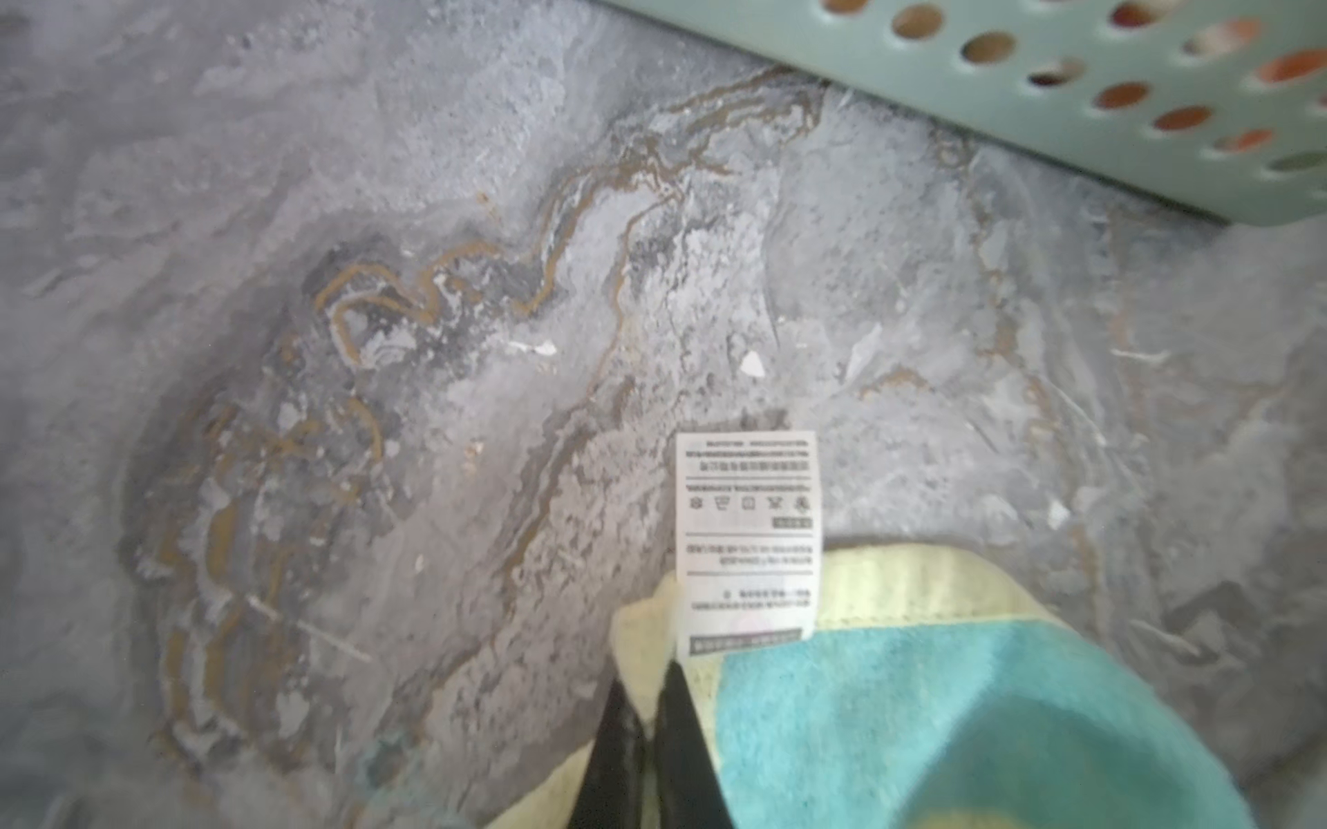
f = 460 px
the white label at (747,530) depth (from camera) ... 10.2 cm
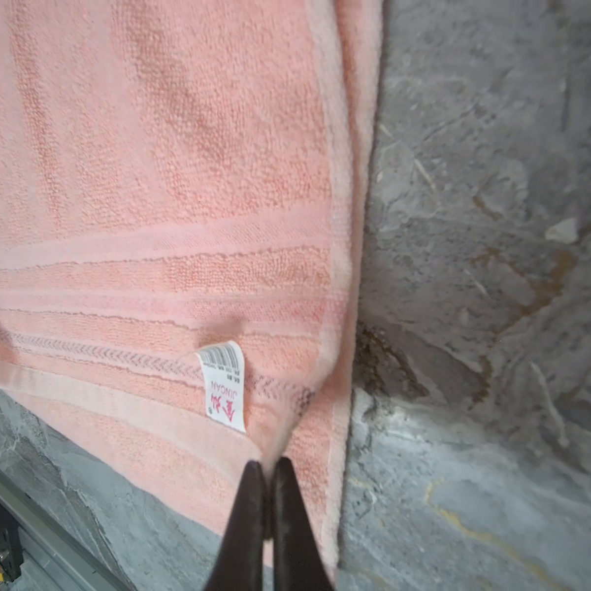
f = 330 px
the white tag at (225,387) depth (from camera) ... 14.1 cm
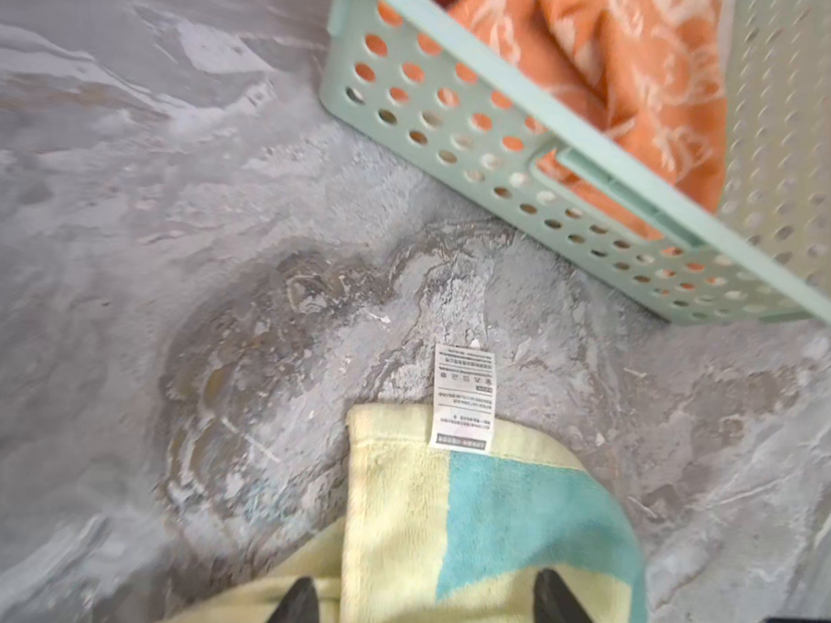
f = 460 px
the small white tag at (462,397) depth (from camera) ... 20.8 cm
